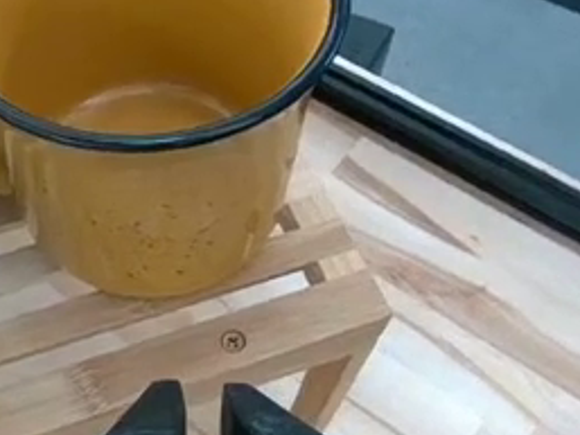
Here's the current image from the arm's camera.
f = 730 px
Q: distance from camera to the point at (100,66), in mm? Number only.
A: 274
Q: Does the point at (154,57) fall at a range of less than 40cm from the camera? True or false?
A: true
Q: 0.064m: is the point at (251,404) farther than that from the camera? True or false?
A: true
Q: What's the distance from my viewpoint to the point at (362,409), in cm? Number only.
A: 43.2
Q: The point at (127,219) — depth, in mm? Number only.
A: 209
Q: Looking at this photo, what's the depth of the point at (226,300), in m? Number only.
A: 0.270
